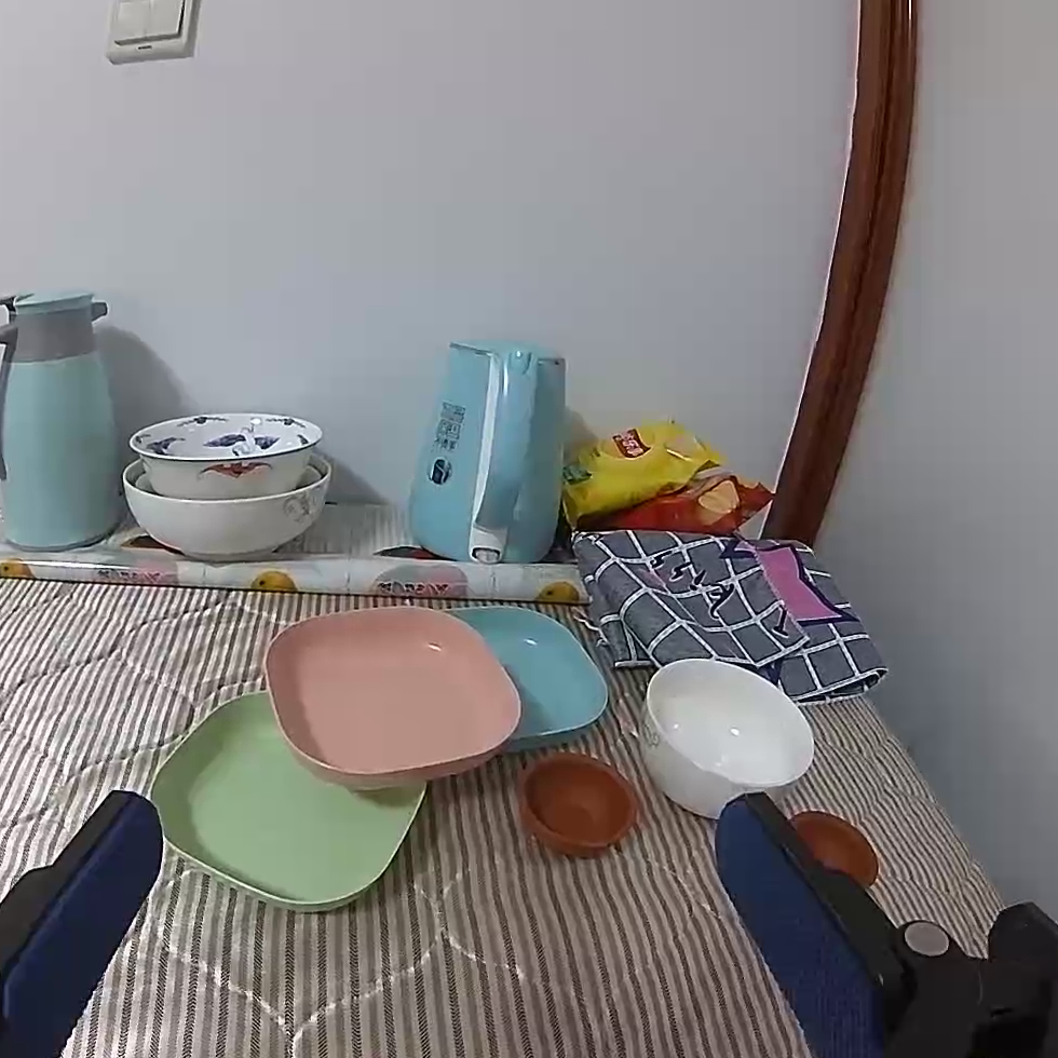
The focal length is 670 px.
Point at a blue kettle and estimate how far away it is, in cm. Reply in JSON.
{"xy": [490, 450], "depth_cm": 54.6}
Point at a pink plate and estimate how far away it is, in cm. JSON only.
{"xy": [393, 695], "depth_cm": 41.1}
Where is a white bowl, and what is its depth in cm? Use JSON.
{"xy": [728, 733], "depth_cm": 43.3}
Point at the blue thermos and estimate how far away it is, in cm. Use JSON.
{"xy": [48, 418], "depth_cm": 50.0}
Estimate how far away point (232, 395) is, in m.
0.647
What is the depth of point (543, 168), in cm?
56.0
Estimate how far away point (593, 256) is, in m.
0.615
